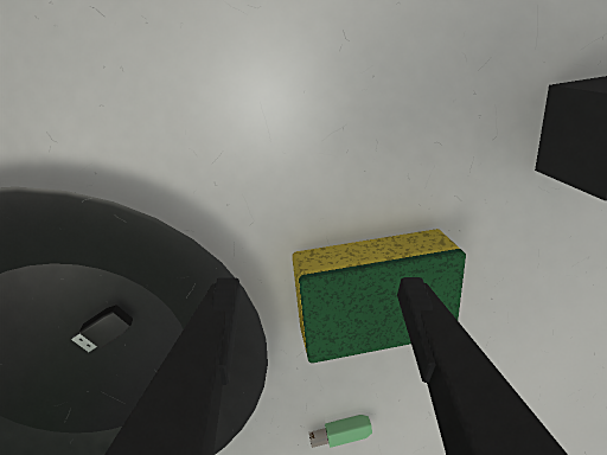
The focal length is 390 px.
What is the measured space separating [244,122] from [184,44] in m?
0.047

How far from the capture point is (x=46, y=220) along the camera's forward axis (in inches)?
7.96

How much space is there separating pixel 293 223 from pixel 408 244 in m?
0.075

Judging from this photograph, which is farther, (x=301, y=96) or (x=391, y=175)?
(x=391, y=175)

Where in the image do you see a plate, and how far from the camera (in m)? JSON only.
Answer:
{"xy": [74, 283], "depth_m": 0.232}

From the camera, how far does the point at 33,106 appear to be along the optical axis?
0.191 meters

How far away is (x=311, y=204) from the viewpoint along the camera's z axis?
240 millimetres

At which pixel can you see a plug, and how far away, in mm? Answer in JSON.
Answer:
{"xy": [103, 328], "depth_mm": 238}

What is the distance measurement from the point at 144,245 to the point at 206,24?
12.1 cm

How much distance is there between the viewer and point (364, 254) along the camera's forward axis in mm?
241

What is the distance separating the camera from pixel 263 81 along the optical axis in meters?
0.204

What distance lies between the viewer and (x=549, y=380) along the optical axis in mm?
360

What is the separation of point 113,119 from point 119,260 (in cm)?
8.0

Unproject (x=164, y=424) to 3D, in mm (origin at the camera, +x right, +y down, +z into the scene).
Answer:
(-30, 42, 83)

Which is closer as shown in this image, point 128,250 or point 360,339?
point 128,250

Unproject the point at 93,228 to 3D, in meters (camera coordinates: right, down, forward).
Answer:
(-0.113, 0.000, 0.208)

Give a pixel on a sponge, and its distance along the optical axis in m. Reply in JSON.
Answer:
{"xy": [368, 288], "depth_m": 0.232}

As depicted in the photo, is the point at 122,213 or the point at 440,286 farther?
the point at 440,286

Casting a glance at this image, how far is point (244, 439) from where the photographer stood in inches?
12.75

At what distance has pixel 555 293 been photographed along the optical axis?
12.23 inches
